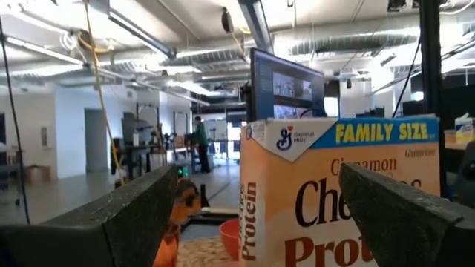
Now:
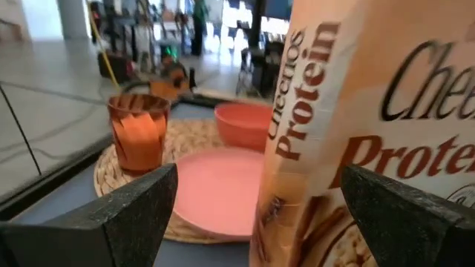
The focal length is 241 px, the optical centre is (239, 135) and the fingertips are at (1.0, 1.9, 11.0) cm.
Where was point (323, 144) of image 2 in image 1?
[266, 248]
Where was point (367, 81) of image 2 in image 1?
[281, 207]
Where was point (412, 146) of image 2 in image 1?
[337, 240]
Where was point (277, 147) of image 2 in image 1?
[242, 254]
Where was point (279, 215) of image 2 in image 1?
out of view
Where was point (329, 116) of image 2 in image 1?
[263, 230]
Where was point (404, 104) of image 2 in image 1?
[310, 216]
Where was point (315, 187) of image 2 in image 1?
out of view
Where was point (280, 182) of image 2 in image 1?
out of view
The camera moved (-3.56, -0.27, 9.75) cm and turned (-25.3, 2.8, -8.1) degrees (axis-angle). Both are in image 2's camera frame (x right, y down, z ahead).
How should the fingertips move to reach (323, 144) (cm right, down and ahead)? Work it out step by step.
In image 1: (266, 248)
Lens distortion: small
Without the rotation = (266, 248) rotated by (25.3, -2.8, 8.1) degrees = (245, 136)
Shift in x = 245 - 323 = -78 px
Pixels from centre = 245 - 239 = 6 px
Depth = (focal length * move right - pixels from centre * move ahead) / shift = (241 * (-3.56) - 6 * 9.75) / (-78) = (-857.96 - 58.5) / (-78) = -916.46 / (-78) = 11.7 cm
Right of the camera = (x - centre x) * depth / focal length = (323 - 239) * 11.7 / 241 = 4.1 cm
Down from the camera = (y - centre y) * depth / focal length = (144 - 135) * 11.7 / 241 = 0.4 cm
From the fingertips = (right, down, depth) - fingertips = (4.1, 0.4, 11.7) - (1.0, 1.9, 11.0) = (3.1, -1.5, 0.7) cm
Is that point where the fingertips would close? maybe
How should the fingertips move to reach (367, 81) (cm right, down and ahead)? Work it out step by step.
In image 1: (281, 207)
Lens distortion: small
Without the rotation = (281, 207) rotated by (25.3, -2.8, 8.1) degrees = (265, 103)
Shift in x = 265 - 367 = -102 px
Pixels from centre = 265 - 239 = 26 px
Depth = (focal length * move right - pixels from centre * move ahead) / shift = (241 * (-3.56) - 26 * 9.75) / (-102) = (-857.96 - 253.5) / (-102) = -1111.46 / (-102) = 10.9 cm
Right of the camera = (x - centre x) * depth / focal length = (367 - 239) * 10.9 / 241 = 5.8 cm
Down from the camera = (y - centre y) * depth / focal length = (81 - 135) * 10.9 / 241 = -2.4 cm
From the fingertips = (right, down, depth) - fingertips = (5.8, -2.4, 10.9) - (1.0, 1.9, 11.0) = (4.8, -4.3, -0.1) cm
Is that point where the fingertips would close? no
